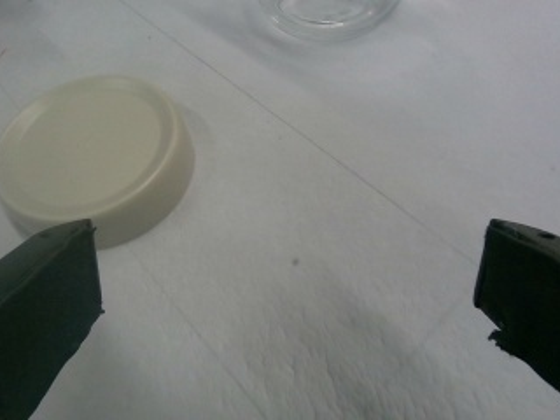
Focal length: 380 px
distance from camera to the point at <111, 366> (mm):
129
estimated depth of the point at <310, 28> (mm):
220
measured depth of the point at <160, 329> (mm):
135
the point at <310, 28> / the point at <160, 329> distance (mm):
181
